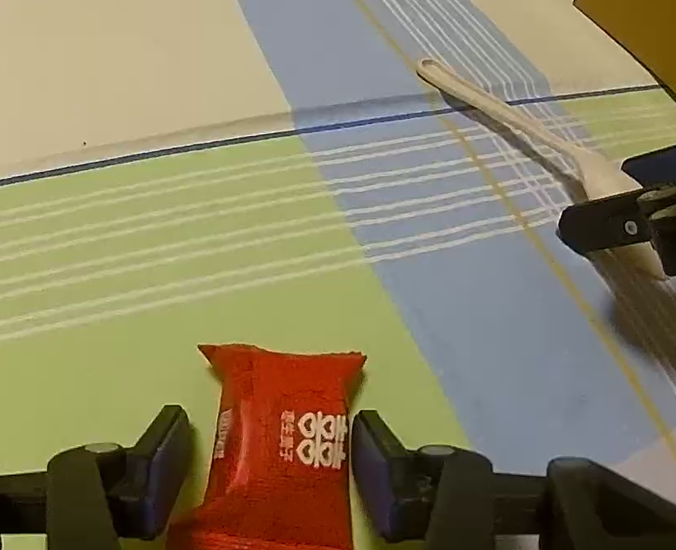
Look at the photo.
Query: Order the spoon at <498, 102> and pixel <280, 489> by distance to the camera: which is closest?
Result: pixel <280, 489>
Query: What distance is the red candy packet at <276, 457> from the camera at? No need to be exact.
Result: Estimated at 15 cm.
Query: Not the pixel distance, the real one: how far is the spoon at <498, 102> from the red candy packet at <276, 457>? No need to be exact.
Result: I'd say 20 cm.
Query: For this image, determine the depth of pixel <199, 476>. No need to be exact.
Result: Its depth is about 15 cm.
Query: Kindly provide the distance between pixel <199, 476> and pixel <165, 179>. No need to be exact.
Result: Approximately 12 cm.
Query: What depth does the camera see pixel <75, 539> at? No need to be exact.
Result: Close to 7 cm.
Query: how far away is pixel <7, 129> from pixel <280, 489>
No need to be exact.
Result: Looks like 19 cm.
